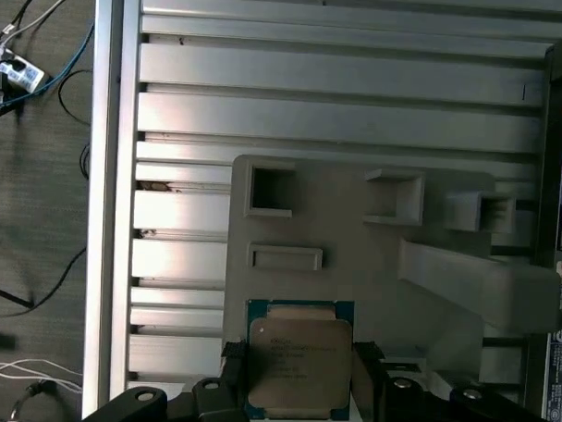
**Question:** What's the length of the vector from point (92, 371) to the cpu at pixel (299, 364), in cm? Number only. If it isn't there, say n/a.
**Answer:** 23.1

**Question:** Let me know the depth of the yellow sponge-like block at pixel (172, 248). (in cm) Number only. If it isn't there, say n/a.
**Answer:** n/a

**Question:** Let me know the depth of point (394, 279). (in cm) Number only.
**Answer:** 30.0

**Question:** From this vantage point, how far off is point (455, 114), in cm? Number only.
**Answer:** 30.5

